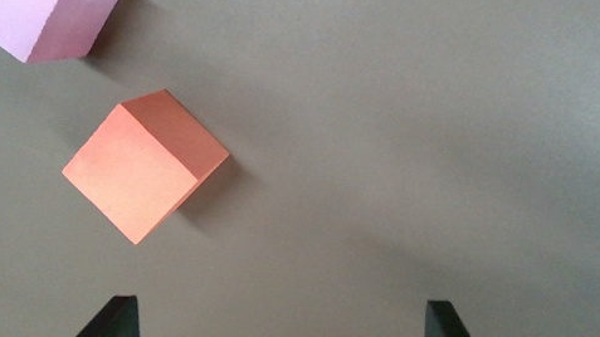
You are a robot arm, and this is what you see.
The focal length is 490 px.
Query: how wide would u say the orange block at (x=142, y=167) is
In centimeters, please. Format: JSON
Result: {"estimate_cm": 8.0}
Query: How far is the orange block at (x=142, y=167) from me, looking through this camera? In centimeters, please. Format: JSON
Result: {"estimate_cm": 27.5}
